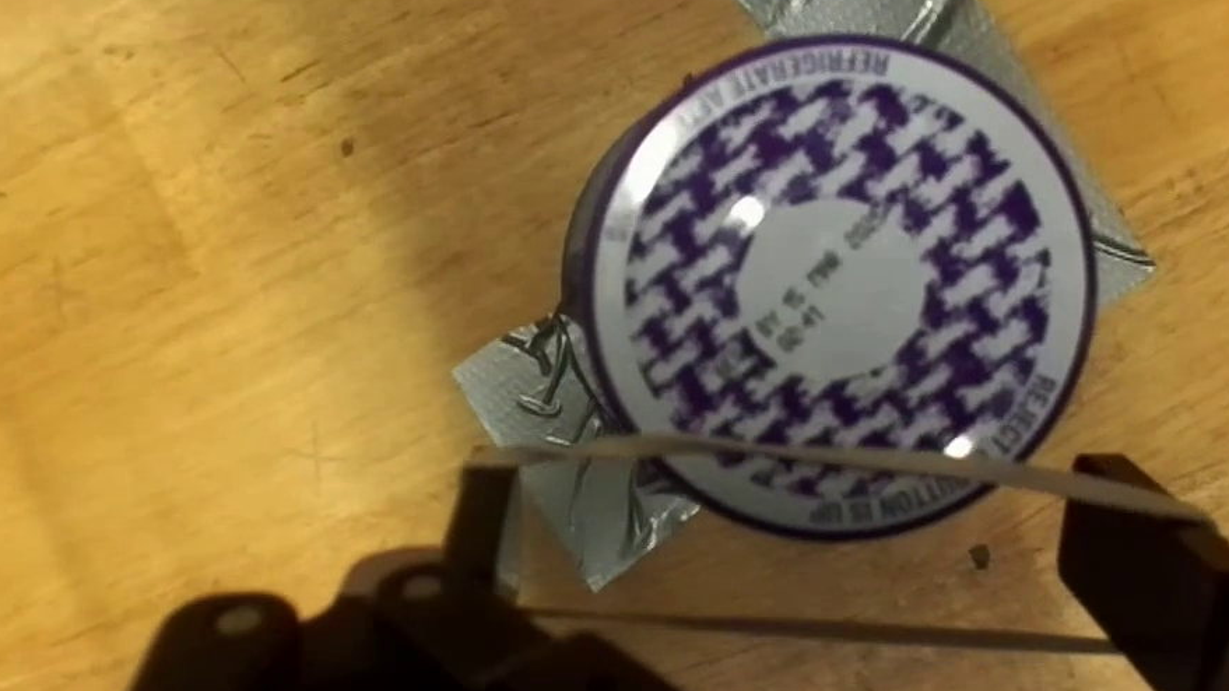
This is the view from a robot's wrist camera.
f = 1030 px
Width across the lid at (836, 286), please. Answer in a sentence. The estimated width of the lid at (836, 286) is 0.064 m.
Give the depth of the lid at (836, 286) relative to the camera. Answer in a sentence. The camera sees the lid at (836, 286) at a depth of 0.136 m.
